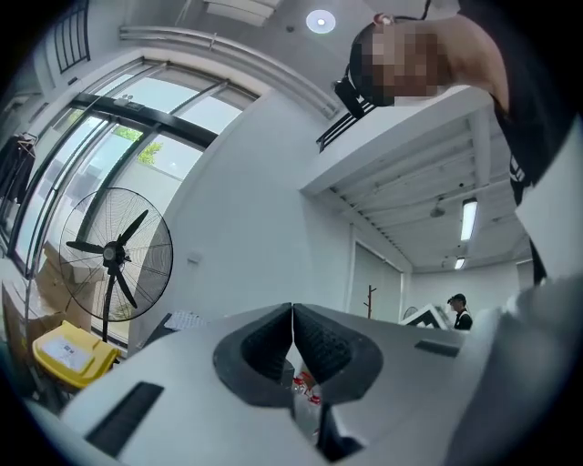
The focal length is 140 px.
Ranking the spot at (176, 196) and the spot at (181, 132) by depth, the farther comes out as the spot at (181, 132).
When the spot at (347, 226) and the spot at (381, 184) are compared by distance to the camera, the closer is the spot at (381, 184).
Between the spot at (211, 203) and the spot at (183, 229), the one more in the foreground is the spot at (183, 229).
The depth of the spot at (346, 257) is 7 ft.
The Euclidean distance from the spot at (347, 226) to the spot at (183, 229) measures 8 ft.
